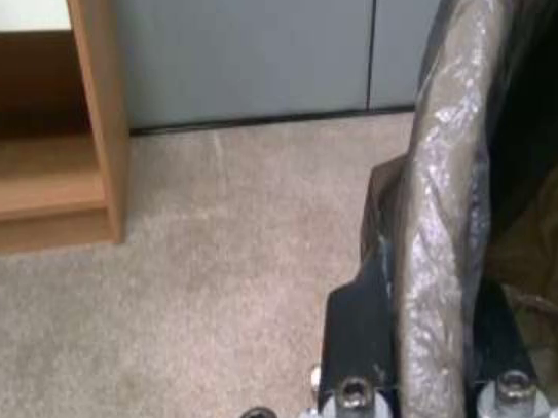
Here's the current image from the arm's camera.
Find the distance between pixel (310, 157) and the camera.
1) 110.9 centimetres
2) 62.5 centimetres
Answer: 1) 110.9 centimetres
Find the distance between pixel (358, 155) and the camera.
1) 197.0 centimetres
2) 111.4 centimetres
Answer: 2) 111.4 centimetres
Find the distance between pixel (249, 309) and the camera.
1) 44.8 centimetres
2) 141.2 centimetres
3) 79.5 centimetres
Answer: 3) 79.5 centimetres
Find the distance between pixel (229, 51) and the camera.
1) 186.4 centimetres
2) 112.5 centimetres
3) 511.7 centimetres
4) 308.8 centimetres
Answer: 2) 112.5 centimetres
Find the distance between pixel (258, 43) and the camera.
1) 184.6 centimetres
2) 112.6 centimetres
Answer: 2) 112.6 centimetres
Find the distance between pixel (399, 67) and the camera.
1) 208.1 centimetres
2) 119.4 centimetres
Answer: 2) 119.4 centimetres
